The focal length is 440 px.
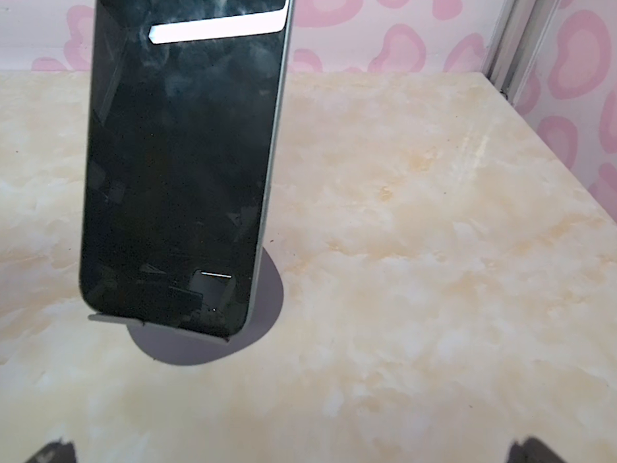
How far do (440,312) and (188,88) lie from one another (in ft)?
0.546

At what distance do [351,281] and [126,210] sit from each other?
5.11 inches

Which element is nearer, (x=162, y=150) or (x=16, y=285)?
(x=162, y=150)

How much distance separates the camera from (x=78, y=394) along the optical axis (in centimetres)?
19.2

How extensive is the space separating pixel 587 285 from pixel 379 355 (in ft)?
0.455

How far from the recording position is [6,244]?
243 mm

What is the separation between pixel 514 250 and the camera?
0.280m

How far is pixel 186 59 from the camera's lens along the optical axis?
15.4 cm

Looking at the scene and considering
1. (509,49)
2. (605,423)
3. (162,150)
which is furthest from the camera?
(509,49)

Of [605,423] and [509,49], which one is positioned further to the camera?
[509,49]

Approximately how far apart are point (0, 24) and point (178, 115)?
1.131ft

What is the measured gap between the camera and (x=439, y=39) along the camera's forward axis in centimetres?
45.5

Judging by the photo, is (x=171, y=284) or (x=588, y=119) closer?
(x=171, y=284)

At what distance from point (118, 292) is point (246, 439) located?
0.255 feet

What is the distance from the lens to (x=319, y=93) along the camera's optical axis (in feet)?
1.291

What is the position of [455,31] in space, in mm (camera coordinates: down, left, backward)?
(-192, -149, -452)

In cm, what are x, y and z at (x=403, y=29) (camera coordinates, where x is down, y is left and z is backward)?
(-19.0, -9.3, -44.2)

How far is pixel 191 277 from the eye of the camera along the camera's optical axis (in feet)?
0.556

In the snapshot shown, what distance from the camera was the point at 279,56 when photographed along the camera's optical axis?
0.153m

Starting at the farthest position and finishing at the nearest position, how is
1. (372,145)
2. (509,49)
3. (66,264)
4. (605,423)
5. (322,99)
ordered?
(509,49) → (322,99) → (372,145) → (66,264) → (605,423)

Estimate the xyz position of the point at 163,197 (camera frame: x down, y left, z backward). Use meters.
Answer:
(-0.012, 0.055, -0.164)

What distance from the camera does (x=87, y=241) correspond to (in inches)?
6.68
